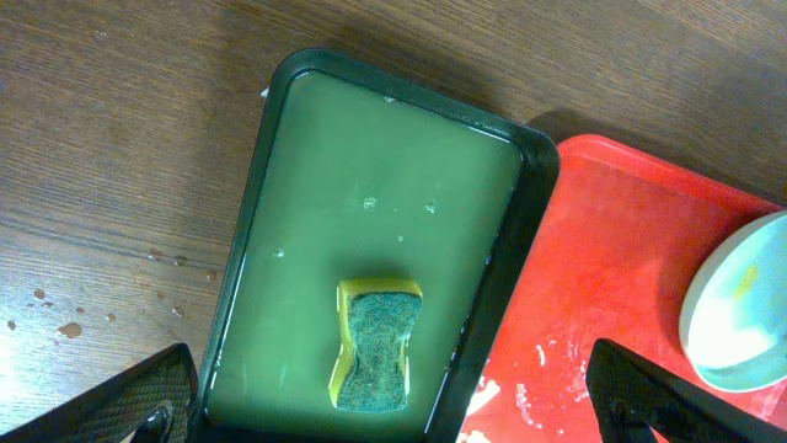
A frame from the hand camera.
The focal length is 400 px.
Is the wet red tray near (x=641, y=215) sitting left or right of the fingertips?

Right.

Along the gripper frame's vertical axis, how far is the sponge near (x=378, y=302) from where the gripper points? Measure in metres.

Down by 0.093 metres.

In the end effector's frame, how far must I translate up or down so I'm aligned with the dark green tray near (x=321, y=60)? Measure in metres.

Up by 0.054 metres.

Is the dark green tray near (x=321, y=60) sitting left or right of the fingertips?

Left.

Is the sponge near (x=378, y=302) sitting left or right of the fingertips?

Left.

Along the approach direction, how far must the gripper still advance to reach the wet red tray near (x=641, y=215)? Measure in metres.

0.235 metres.

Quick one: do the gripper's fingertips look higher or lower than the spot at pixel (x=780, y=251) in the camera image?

Lower.

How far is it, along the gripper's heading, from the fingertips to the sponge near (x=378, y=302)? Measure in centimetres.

14.5 centimetres.

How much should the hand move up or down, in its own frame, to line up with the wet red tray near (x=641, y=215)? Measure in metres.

Down by 0.071 metres.

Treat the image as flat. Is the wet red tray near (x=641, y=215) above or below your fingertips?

Above.

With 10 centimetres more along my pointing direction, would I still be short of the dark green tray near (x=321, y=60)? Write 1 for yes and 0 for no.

1

